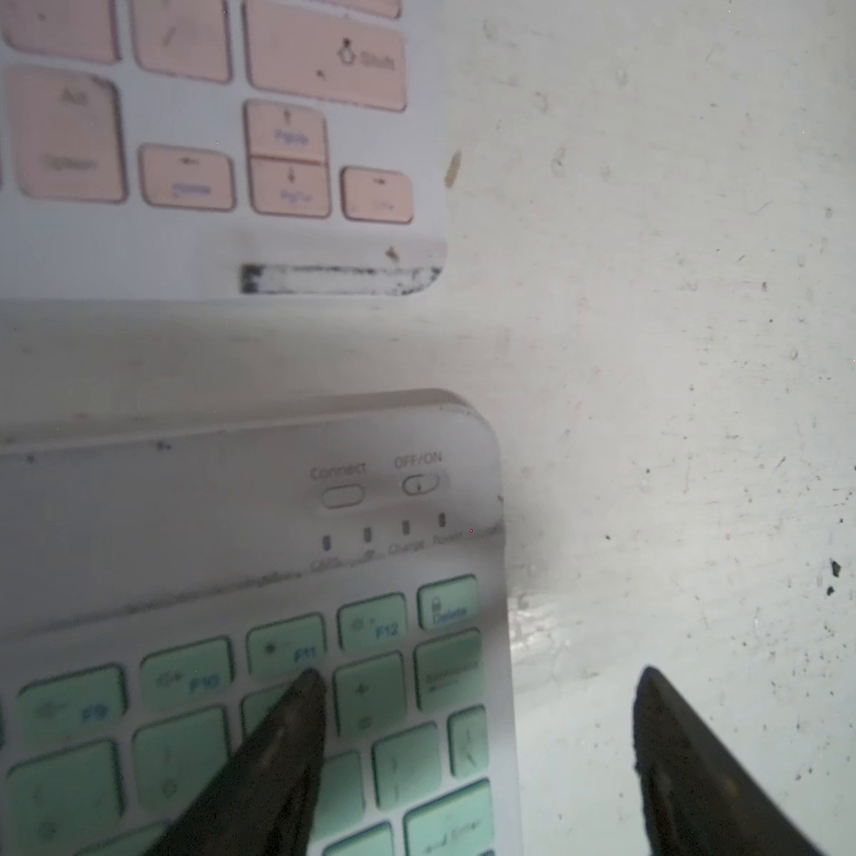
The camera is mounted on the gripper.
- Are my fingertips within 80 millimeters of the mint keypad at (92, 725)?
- Yes
